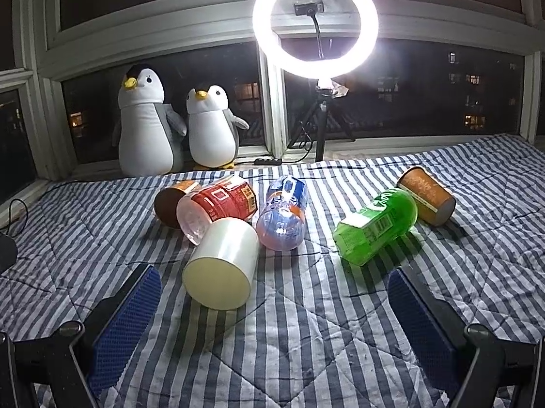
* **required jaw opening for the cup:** 70 mm
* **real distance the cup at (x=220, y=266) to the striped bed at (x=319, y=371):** 141 mm
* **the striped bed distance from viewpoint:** 227 mm
